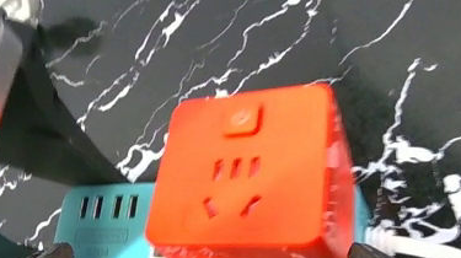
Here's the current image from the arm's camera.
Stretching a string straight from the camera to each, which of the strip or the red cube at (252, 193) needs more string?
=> the strip
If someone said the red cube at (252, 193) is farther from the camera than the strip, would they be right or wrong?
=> wrong
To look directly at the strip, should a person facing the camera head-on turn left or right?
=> right
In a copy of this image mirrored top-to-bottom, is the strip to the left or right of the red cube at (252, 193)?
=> left
